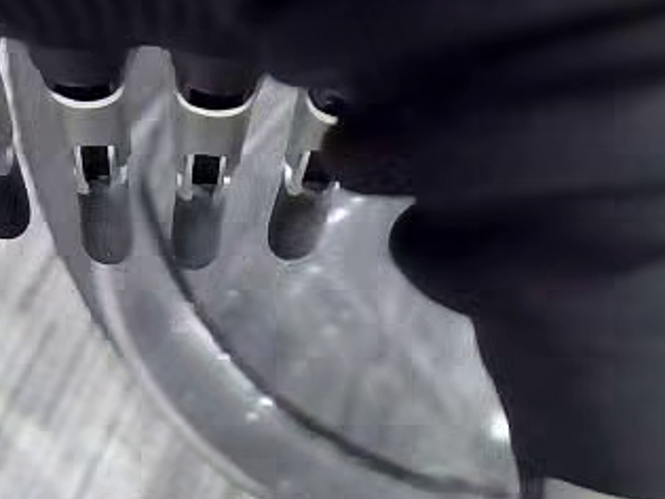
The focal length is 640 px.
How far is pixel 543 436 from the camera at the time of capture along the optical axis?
2.89 inches

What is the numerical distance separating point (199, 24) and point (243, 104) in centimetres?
6.3

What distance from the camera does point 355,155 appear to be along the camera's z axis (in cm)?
7.7

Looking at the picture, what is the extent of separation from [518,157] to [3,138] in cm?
10.9

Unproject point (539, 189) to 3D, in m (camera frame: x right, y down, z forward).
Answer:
(0.017, -0.005, 0.057)

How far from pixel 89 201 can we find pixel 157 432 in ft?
1.667

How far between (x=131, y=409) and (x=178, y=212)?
464mm

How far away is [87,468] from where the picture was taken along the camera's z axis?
0.553 metres

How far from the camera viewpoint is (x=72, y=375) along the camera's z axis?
1.905 feet

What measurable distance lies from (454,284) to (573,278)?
11mm

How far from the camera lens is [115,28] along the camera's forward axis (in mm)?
71

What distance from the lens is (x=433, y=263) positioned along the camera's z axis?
0.224 feet

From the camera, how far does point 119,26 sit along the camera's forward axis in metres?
0.071

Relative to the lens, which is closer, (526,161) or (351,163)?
(526,161)

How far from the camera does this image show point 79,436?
1.838 ft

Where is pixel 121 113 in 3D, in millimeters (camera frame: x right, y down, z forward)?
(-44, -28, 133)

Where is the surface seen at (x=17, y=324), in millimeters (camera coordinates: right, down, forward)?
(-300, 70, 569)

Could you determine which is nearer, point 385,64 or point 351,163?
point 385,64

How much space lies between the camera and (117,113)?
0.433ft
